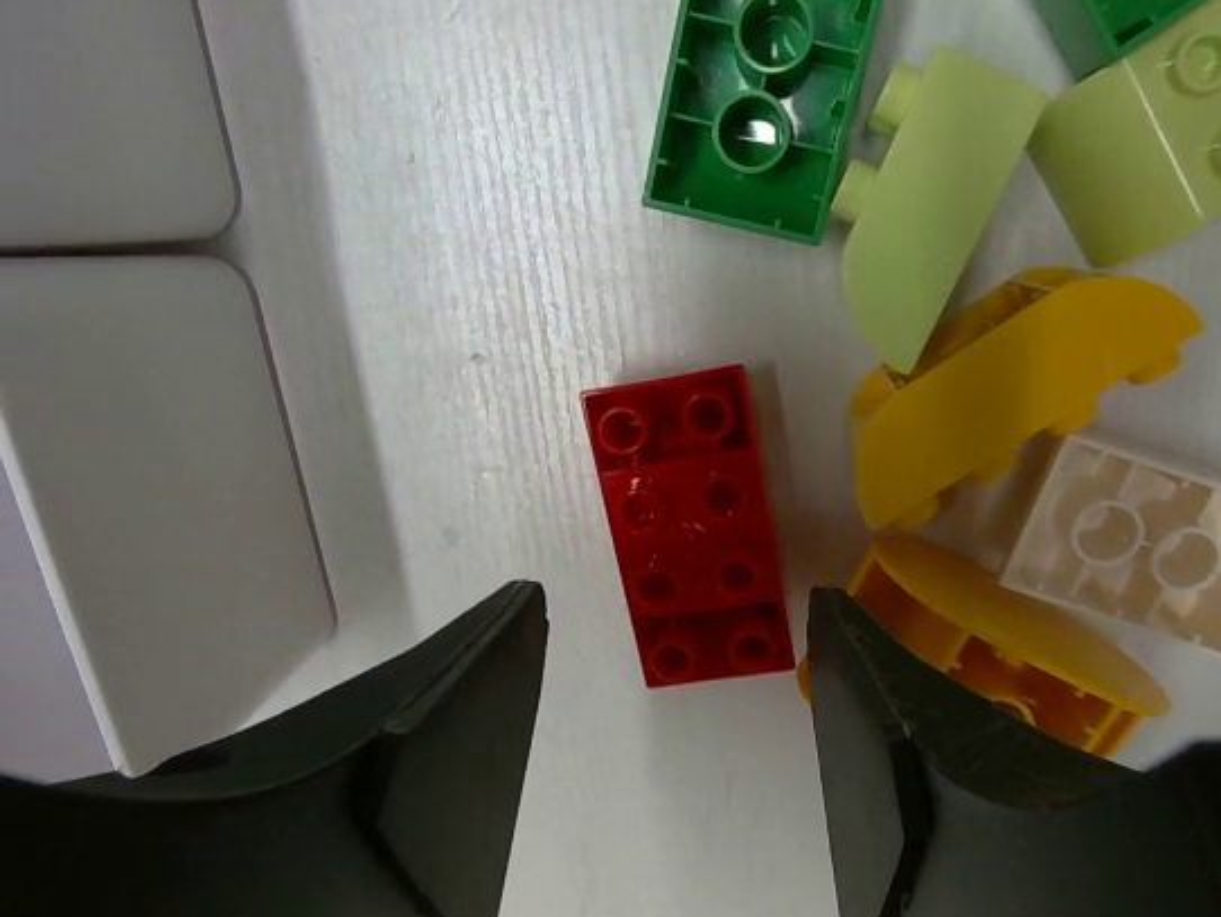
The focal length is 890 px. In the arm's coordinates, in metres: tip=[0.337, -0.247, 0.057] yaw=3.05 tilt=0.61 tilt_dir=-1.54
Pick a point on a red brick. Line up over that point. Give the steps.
Red brick: pixel (688, 521)
Spot straight below the gripper: (688, 559)
Error right in the image ≈ -0.001 m
Error up in the image ≈ 0.007 m
Image right, in the arm's axes = (cos(yaw), sin(yaw)) = (cos(3.05), sin(3.05)) = (-0.996, 0.091)
Image up, in the arm's axes = (-sin(yaw), cos(yaw)) = (-0.091, -0.996)
Move = error right × image right + error up × image up = -0.001 × (-0.996, 0.091) + 0.007 × (-0.091, -0.996) = (0.000, -0.007) m
Goal = tip + move = (0.337, -0.247) + (0.000, -0.007) = (0.337, -0.254) m
Distance to move = √(0.000² + (-0.007)²) = 0.007 m
Lined up before the move (within 0.02 m)? 0.007 < 0.02, so yes
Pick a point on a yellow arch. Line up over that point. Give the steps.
Yellow arch: pixel (1014, 388)
Spot straight below the gripper: (688, 559)
Error right in the image ≈ 0.056 m
Error up in the image ≈ 0.035 m
Image right, in the arm's axes = (cos(yaw), sin(yaw)) = (cos(3.05), sin(3.05)) = (-0.996, 0.091)
Image up, in the arm's axes = (-sin(yaw), cos(yaw)) = (-0.091, -0.996)
Move = error right × image right + error up × image up = 0.056 × (-0.996, 0.091) + 0.035 × (-0.091, -0.996) = (-0.059, -0.030) m
Goal = tip + move = (0.337, -0.247) + (-0.059, -0.030) = (0.278, -0.277) m
Distance to move = √((-0.059)² + (-0.030)²) = 0.066 m
Lined up before the move (within 0.02 m)? 0.066 ≥ 0.02, so no
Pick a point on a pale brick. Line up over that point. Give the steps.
Pale brick: pixel (1150, 541)
Spot straight below the gripper: (688, 559)
Error right in the image ≈ 0.087 m
Error up in the image ≈ 0.006 m
Image right, in the arm's axes = (cos(yaw), sin(yaw)) = (cos(3.05), sin(3.05)) = (-0.996, 0.091)
Image up, in the arm's axes = (-sin(yaw), cos(yaw)) = (-0.091, -0.996)
Move = error right × image right + error up × image up = 0.087 × (-0.996, 0.091) + 0.006 × (-0.091, -0.996) = (-0.087, 0.002) m
Goal = tip + move = (0.337, -0.247) + (-0.087, 0.002) = (0.250, -0.245) m
Distance to move = √((-0.087)² + 0.002²) = 0.087 m
Lined up before the move (within 0.02 m)? 0.087 ≥ 0.02, so no
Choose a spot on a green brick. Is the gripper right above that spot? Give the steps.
Green brick: pixel (764, 84)
Spot straight below the gripper: (688, 559)
Error right in the image ≈ 0.013 m
Error up in the image ≈ 0.085 m
Image right, in the arm's axes = (cos(yaw), sin(yaw)) = (cos(3.05), sin(3.05)) = (-0.996, 0.091)
Image up, in the arm's axes = (-sin(yaw), cos(yaw)) = (-0.091, -0.996)
Move = error right × image right + error up × image up = 0.013 × (-0.996, 0.091) + 0.085 × (-0.091, -0.996) = (-0.021, -0.083) m
Goal = tip + move = (0.337, -0.247) + (-0.021, -0.083) = (0.316, -0.330) m
Distance to move = √((-0.021)² + (-0.083)²) = 0.086 m
Lined up (within 0.02 m)? 0.086 ≥ 0.02, so no
